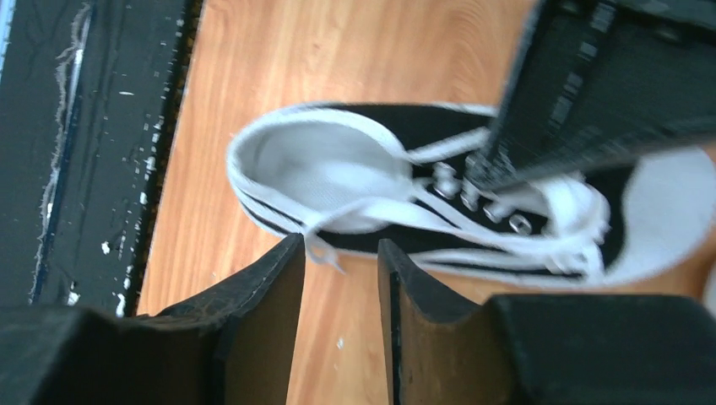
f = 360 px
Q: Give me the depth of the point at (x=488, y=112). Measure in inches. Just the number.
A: 6.4
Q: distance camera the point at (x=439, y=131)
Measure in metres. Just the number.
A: 0.156
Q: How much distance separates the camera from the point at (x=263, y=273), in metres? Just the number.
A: 0.104
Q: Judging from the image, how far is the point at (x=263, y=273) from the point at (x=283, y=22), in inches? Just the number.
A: 7.4
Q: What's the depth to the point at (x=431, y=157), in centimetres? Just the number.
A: 16.0
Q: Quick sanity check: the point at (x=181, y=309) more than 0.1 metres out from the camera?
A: no
